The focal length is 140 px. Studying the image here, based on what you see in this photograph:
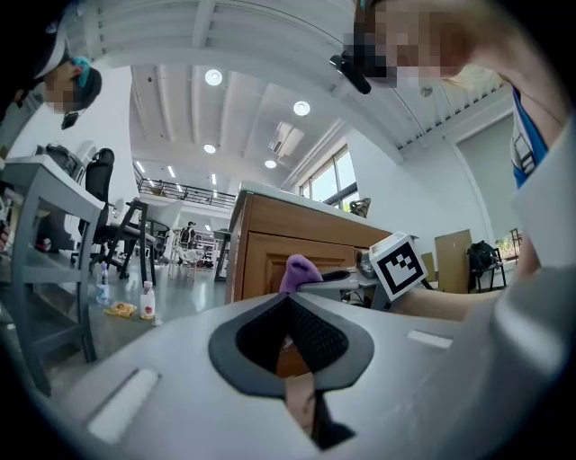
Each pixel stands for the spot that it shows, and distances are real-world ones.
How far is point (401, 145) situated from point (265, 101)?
152.11 inches

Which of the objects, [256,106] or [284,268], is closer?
[284,268]

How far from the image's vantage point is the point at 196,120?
3600 mm

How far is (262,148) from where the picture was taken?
5.104 metres

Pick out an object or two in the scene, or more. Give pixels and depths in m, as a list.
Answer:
- cabinet [271, 240]: 0.245 m
- cloth [299, 269]: 0.216 m

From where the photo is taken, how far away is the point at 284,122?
3.927 meters

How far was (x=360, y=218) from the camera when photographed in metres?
0.394

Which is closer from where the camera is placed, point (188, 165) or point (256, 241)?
point (256, 241)

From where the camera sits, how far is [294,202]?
0.287 metres

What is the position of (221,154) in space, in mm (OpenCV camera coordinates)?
(-2920, -3251, 5389)

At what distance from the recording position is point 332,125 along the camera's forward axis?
12.234 ft

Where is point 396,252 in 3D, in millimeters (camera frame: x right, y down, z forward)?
(139, 34, 143)

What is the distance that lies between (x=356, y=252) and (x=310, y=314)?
0.323m

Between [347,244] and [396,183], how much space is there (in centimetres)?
309.9

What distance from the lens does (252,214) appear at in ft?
0.782

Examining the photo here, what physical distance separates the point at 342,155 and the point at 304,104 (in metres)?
2.113

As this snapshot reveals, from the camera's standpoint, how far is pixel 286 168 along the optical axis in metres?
6.294

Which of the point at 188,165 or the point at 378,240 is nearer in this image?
the point at 378,240
